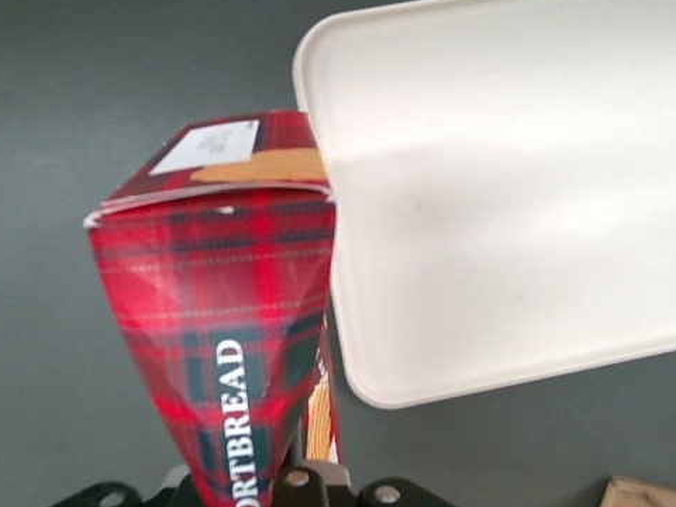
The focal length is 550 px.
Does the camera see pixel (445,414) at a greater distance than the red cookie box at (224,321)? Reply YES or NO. YES
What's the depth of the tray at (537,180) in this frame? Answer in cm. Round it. 38 centimeters
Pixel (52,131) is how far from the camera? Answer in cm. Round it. 33 centimeters
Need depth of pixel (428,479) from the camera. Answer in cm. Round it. 41 centimeters
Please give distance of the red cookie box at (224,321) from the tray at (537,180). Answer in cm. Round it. 33 centimeters
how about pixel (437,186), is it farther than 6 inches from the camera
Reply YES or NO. YES
